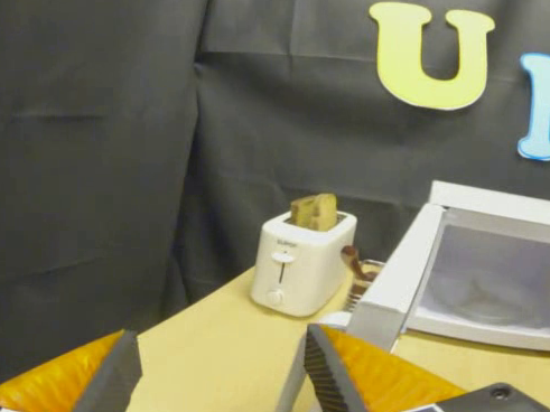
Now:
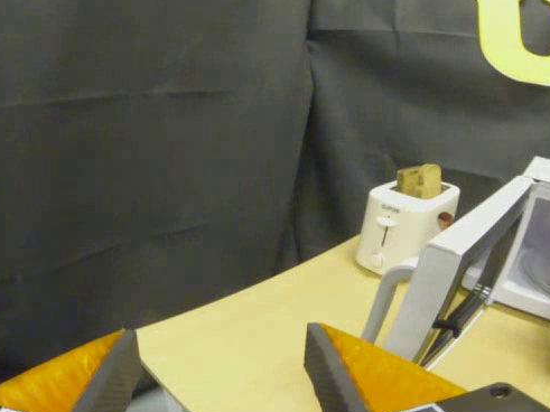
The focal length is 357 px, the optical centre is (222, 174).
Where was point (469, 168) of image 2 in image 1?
[363, 195]
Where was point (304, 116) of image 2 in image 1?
[187, 145]
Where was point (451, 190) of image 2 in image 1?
[348, 220]
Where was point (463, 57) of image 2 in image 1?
[358, 82]
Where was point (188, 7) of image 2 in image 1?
[72, 20]
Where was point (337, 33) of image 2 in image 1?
[228, 55]
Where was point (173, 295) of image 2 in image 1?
[55, 338]
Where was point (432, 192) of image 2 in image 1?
[329, 223]
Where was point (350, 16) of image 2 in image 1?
[242, 38]
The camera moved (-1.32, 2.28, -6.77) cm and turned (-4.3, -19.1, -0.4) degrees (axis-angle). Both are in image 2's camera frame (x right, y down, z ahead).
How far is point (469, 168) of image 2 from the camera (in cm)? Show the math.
In image 1: (363, 195)
Lens distortion: too large to triangulate
Estimated depth: about 82.0 cm
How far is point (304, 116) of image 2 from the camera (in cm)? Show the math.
In image 1: (187, 145)
Lens distortion: too large to triangulate
Estimated depth: about 109.9 cm
